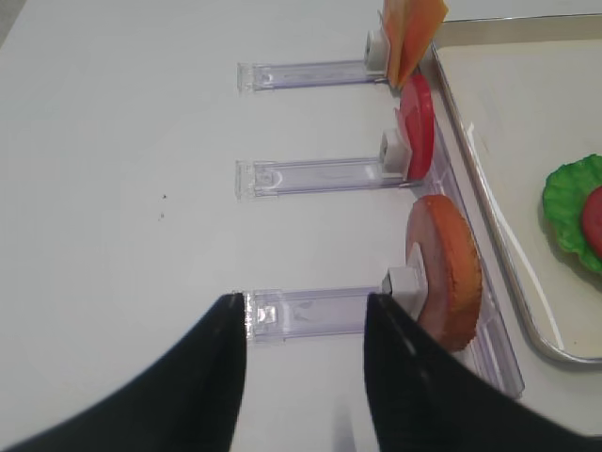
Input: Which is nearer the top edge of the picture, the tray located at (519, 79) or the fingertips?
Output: The tray located at (519, 79).
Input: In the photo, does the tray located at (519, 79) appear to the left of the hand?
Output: No.
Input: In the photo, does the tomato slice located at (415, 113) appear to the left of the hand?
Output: No.
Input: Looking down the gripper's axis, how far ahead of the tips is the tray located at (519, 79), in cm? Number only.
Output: 36.9
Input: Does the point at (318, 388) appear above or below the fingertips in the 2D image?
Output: Below.
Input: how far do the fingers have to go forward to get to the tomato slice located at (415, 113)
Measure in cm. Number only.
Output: 24.4
